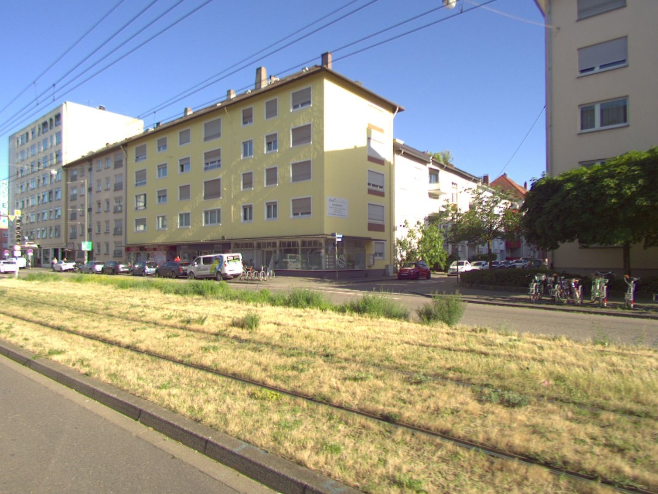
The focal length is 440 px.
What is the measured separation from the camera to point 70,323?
29.7ft

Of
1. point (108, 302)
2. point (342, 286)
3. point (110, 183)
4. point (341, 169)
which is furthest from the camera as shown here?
point (110, 183)

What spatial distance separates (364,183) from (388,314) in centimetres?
2767

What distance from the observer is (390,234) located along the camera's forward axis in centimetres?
4009

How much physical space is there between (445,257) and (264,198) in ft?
76.1

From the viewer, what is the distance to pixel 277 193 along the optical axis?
35.7 m

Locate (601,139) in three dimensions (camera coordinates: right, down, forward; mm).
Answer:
(13212, -5095, 21989)

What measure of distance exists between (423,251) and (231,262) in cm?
1943

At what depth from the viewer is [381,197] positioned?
39.1m

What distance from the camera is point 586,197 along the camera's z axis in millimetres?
16247

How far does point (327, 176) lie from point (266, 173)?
6.43m

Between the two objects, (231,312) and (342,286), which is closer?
(231,312)

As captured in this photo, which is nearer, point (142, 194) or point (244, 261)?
point (244, 261)

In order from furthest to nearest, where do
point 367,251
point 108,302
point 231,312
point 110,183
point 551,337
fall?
point 110,183
point 367,251
point 108,302
point 231,312
point 551,337

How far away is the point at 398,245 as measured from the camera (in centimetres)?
4574

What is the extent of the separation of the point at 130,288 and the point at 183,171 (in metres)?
29.6

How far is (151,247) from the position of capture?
45.3m

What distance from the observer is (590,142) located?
22275 mm

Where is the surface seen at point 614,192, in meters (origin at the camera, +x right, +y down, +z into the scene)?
(9.75, -1.82, 15.52)

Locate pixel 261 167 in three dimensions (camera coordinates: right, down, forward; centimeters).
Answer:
(-581, -659, 3697)

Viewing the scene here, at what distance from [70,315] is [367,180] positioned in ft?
97.2

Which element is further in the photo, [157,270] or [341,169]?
[157,270]

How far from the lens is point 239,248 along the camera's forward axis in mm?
39678
